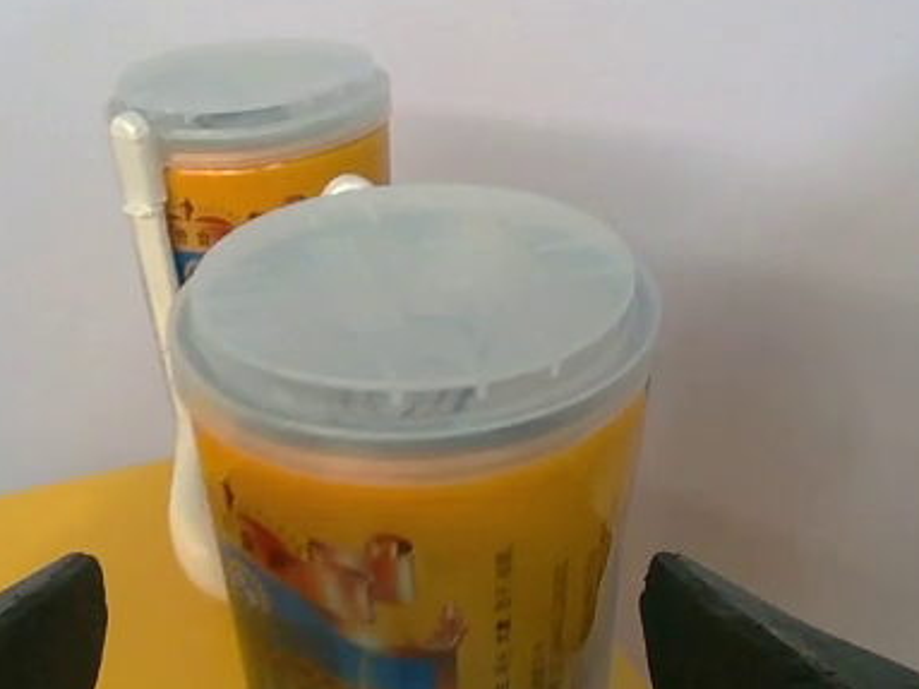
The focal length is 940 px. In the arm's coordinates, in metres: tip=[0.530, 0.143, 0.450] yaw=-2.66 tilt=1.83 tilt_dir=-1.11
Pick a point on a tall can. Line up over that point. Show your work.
Tall can: at (411, 363)
Where the gripper would land: (372, 571)
Offset right in the picture ≈ 0.008 m
Offset up in the picture ≈ -0.015 m (as if seen from straight overhead; perspective puts the point's pixel above the landing spot)
Picture right, in the arm's axes = (cos(yaw), sin(yaw)) = (cos(-2.66), sin(-2.66)) = (-0.886, -0.463)
Picture up, in the arm's axes = (-sin(yaw), cos(yaw)) = (0.463, -0.886)
Move = offset right × picture right + offset up × picture up = 0.008 × (-0.886, -0.463) + (-0.015) × (0.463, -0.886) = (-0.014, 0.010) m
New position = tip + move = (0.530, 0.143) + (-0.014, 0.010) = (0.516, 0.153) m
Length of the move = √((-0.014)² + 0.010²) = 0.017 m
Lined up already (within 0.02 m)? 0.017 < 0.02, so yes
